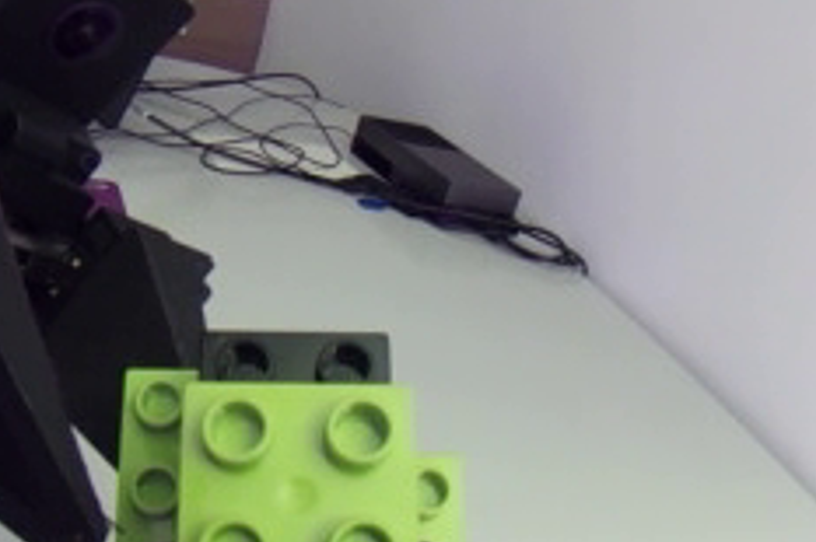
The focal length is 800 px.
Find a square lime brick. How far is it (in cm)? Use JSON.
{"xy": [295, 515], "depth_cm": 10.6}
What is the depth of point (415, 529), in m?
0.106
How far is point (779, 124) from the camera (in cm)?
66.2
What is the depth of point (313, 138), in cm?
110.2
